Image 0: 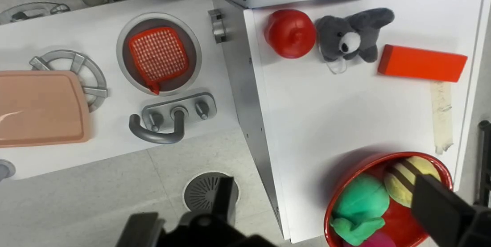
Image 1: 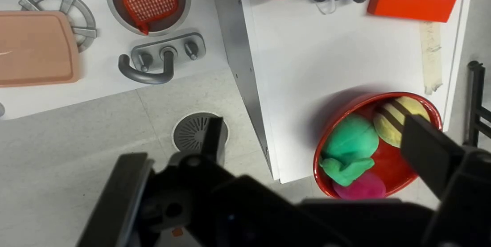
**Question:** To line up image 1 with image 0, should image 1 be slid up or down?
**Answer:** down

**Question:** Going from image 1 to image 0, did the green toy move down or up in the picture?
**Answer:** down

